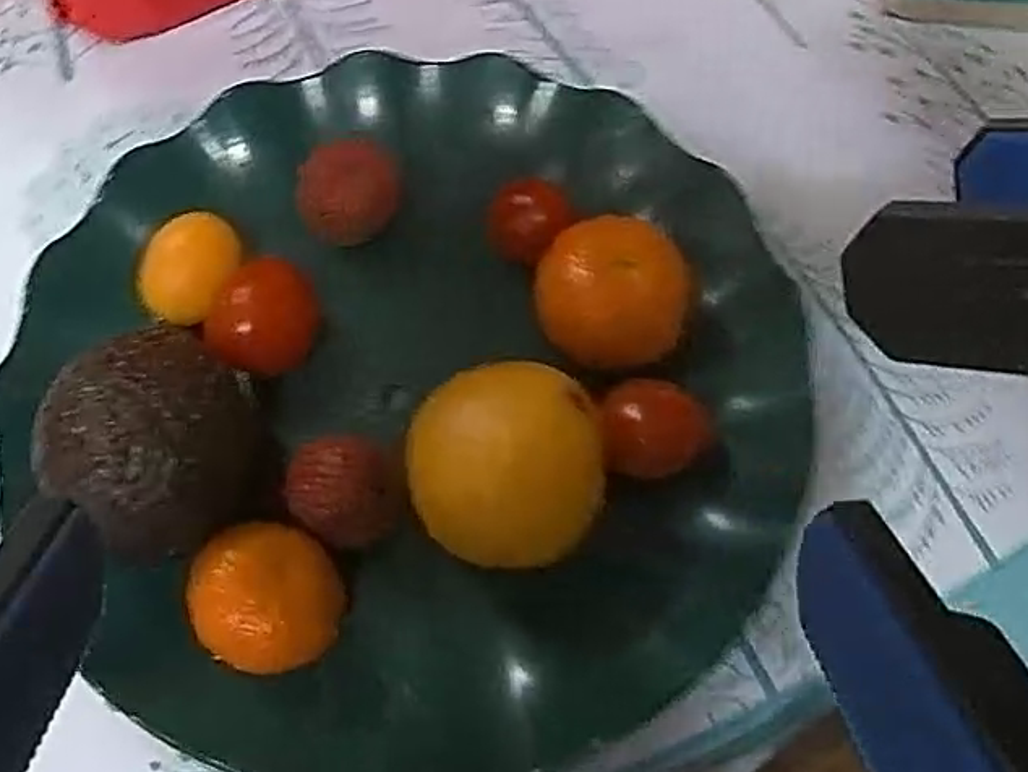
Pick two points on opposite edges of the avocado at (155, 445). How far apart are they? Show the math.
True span ≈ 5.8 cm
Endpoints: (68, 363), (234, 520)
Span in pixels = √((234 − 68)² + (520 − 363)²) = 228 px
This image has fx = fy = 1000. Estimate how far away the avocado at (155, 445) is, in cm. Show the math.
Depth = focal length × true span ÷ span in pixels = 1000 × 5.8 ÷ 228 = 25.4 cm
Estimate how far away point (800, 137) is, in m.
0.35
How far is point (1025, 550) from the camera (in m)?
0.25
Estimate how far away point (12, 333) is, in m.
0.32
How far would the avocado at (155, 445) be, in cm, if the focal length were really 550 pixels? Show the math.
Depth = focal length × true span ÷ span in pixels = 550 × 5.8 ÷ 228 = 14.0 cm
